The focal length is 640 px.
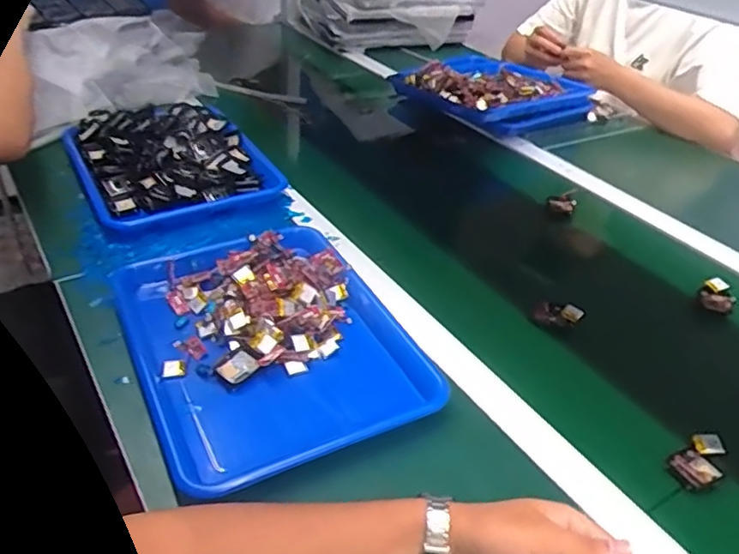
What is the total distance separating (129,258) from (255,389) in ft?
0.89

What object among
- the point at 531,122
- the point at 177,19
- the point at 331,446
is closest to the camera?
the point at 331,446

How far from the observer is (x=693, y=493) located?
0.53 m

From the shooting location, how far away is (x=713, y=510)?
0.52m

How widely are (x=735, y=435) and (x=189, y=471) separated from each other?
2.492 feet

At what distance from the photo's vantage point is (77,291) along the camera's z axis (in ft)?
2.35

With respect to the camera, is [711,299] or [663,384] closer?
[711,299]

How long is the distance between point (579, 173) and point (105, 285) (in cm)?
72.1

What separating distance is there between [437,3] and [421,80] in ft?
1.55

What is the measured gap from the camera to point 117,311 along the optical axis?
2.237ft

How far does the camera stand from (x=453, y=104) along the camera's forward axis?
1010 mm

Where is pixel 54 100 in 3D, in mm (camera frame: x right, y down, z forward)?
(-479, -268, 970)

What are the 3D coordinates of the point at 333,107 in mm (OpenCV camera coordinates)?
(-88, -421, 1587)

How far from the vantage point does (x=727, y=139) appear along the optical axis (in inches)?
44.97

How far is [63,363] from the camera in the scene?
76.7 cm

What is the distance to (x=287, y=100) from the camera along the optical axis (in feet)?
3.97

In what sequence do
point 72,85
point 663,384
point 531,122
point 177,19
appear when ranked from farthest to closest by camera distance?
point 177,19, point 531,122, point 72,85, point 663,384

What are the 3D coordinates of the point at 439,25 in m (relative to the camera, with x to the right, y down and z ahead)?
(0.156, -0.563, 1.427)

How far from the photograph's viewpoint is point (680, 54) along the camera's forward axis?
3.765 ft

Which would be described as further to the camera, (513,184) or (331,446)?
(513,184)

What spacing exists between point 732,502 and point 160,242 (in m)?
0.65

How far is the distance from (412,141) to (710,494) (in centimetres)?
79.9

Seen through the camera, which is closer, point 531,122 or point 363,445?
point 363,445
